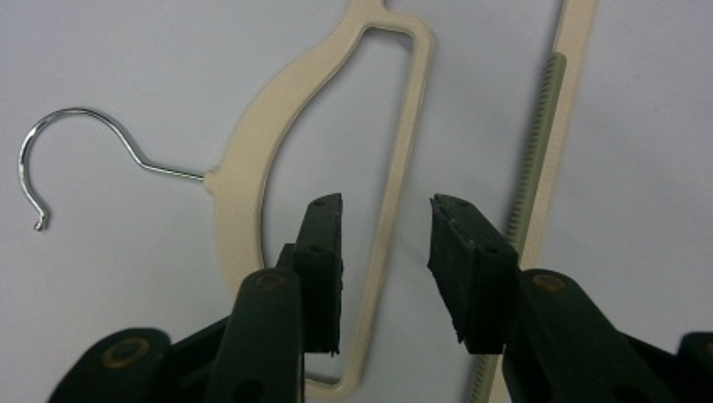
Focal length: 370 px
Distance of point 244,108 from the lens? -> 14.8 cm.
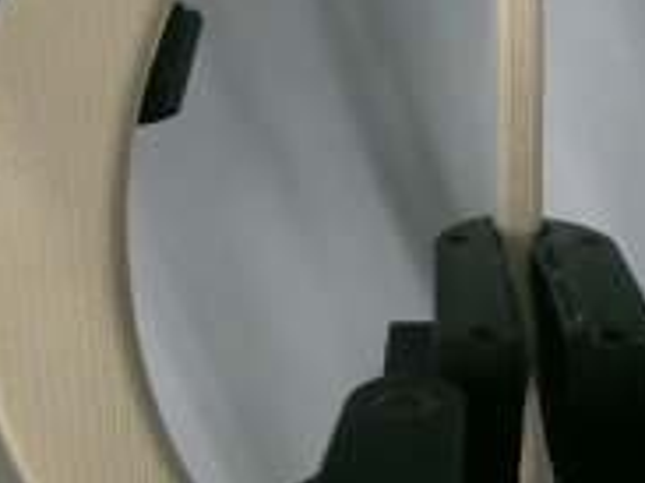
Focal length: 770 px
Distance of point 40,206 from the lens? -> 8.2 cm.
